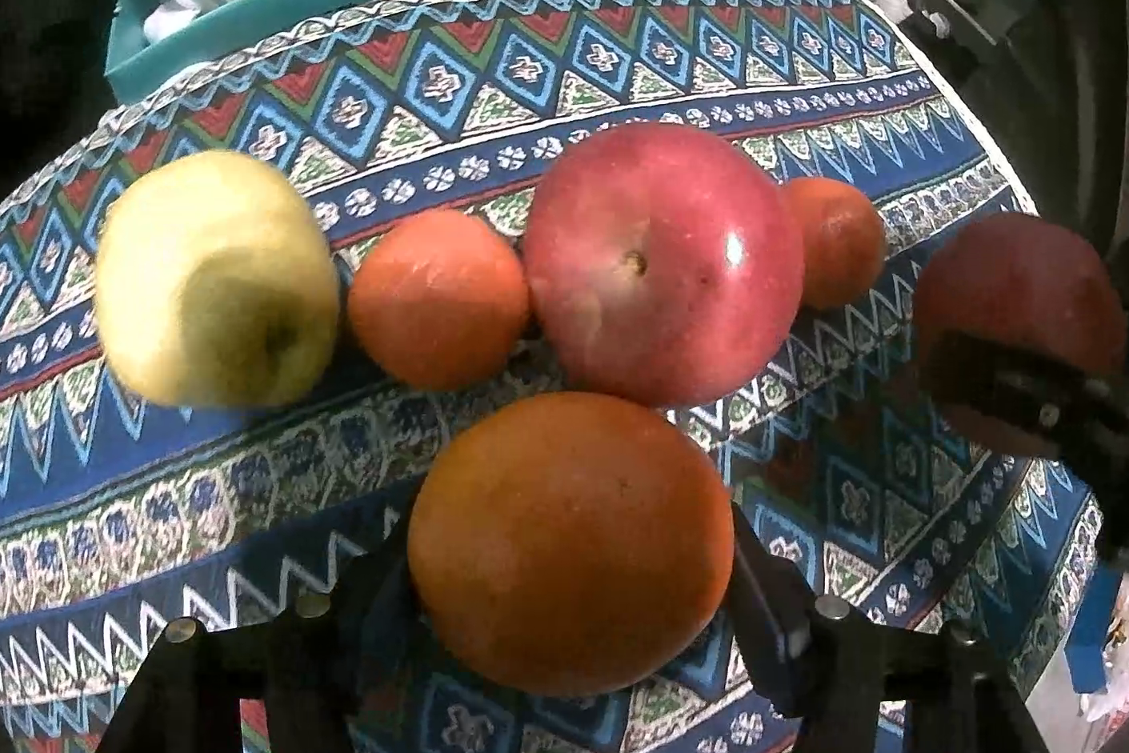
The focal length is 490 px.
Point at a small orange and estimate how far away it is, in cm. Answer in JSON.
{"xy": [438, 301], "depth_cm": 10.7}
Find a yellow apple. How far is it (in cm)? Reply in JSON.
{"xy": [218, 281], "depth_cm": 7.9}
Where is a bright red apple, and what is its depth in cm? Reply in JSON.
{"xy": [662, 265], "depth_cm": 9.8}
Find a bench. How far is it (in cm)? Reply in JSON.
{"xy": [854, 81], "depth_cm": 21.6}
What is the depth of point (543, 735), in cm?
10.9
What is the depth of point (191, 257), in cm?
7.6
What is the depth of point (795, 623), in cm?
6.8
